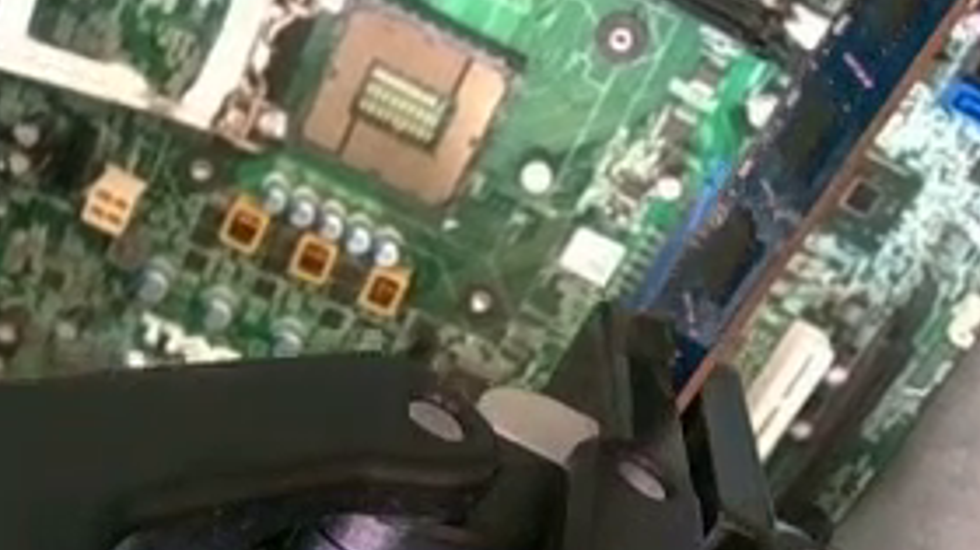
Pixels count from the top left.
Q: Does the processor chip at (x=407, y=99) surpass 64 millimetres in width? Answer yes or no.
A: no
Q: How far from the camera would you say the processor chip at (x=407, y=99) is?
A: 13 inches
